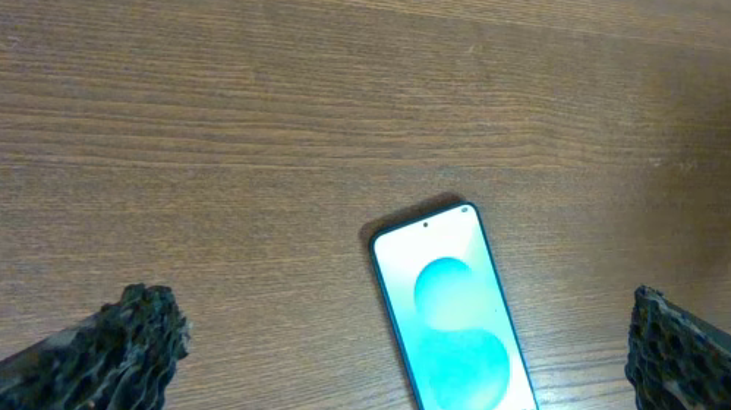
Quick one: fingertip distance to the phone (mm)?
About 209 mm
